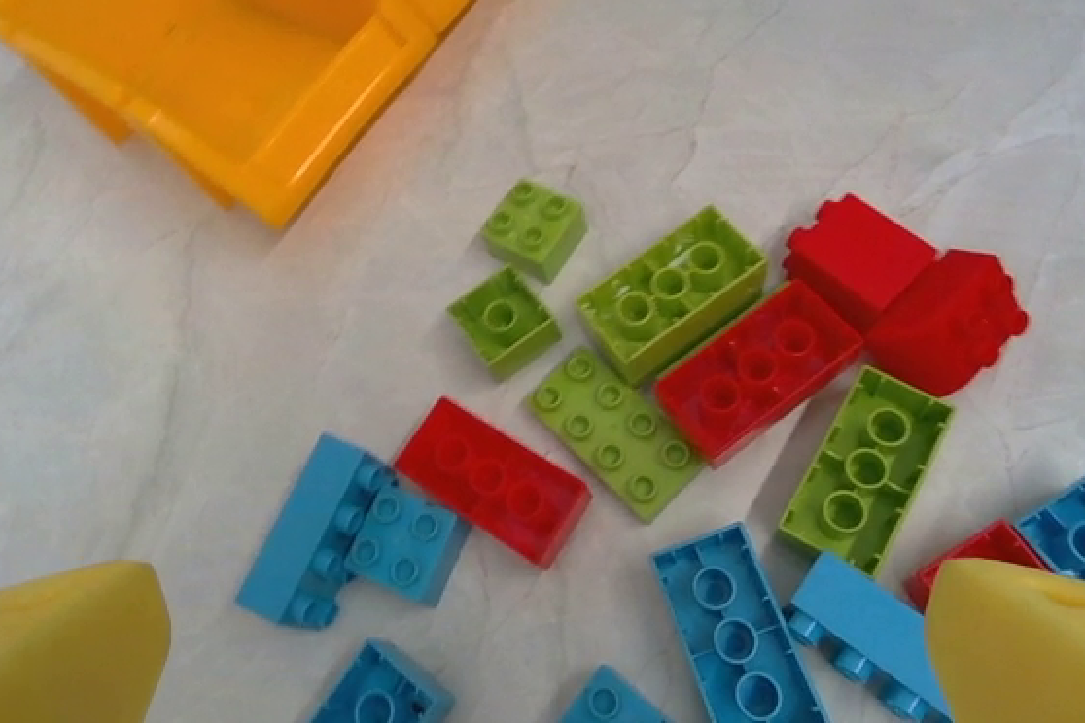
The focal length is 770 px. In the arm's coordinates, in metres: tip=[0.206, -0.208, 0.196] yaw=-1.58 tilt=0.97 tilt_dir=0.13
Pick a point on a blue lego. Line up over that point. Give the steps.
Blue lego: at (380, 720)
Where the gripper would land: (650, 680)
Gap right in the picture: about -0.087 m
Gap up in the picture: about -0.011 m
Picture right, in the arm's axes = (cos(yaw), sin(yaw)) = (cos(-1.58), sin(-1.58)) = (-0.009, -1.000)
Picture up, in the arm's axes = (-sin(yaw), cos(yaw)) = (1.000, -0.009)
Move = gap right * picture right + gap up * picture up = -0.087 * (-0.009, -1.000) + (-0.011) * (1.000, -0.009) = (-0.010, 0.087) m
Goal = tip + move = (0.206, -0.208) + (-0.010, 0.087) = (0.196, -0.121) m
Distance to move = sqrt((-0.010)^2 + 0.087^2) = 0.088 m
Lined up already (within 0.02 m)? 0.088 >= 0.02, so no
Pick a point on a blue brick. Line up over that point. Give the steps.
Blue brick: at (765, 708)
Where the gripper would land: (650, 680)
Gap right in the picture: about 0.034 m
Gap up in the picture: about -0.009 m
Picture right, in the arm's axes = (cos(yaw), sin(yaw)) = (cos(-1.58), sin(-1.58)) = (-0.009, -1.000)
Picture up, in the arm's axes = (-sin(yaw), cos(yaw)) = (1.000, -0.009)
Move = gap right * picture right + gap up * picture up = 0.034 * (-0.009, -1.000) + (-0.009) * (1.000, -0.009) = (-0.009, -0.034) m
Goal = tip + move = (0.206, -0.208) + (-0.009, -0.034) = (0.197, -0.242) m
Distance to move = sqrt((-0.009)^2 + (-0.034)^2) = 0.035 m
Lined up already (within 0.02 m)? 0.035 >= 0.02, so no
